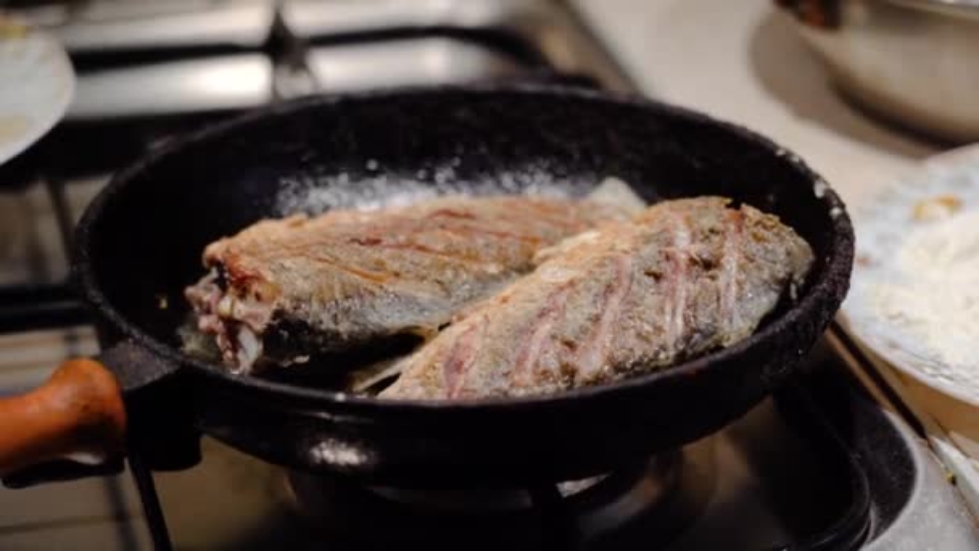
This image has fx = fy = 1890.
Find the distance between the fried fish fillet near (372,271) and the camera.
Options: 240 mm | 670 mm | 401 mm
670 mm
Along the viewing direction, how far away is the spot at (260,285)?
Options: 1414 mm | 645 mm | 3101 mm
645 mm
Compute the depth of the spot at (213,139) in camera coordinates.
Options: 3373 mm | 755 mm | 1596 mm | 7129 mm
755 mm
